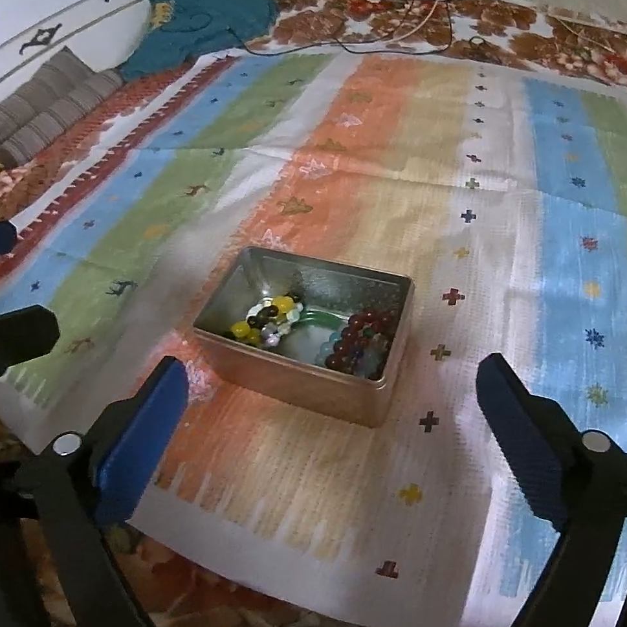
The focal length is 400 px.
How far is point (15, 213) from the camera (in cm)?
48.2
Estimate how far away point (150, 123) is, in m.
0.64
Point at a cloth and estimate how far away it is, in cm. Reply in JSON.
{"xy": [607, 242], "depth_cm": 36.2}
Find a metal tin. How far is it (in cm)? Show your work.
Position in the image: (330, 286)
Edges: (281, 400), (320, 259)
Size in the image = sqrt((320 - 281)^2 + (400 - 259)^2) = 146 px
Real size ≈ 11.0 cm
Depth = focal length * real size / size in the image = 400 * 11.0 / 146 = 30.1 cm
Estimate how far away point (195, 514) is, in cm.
21.5
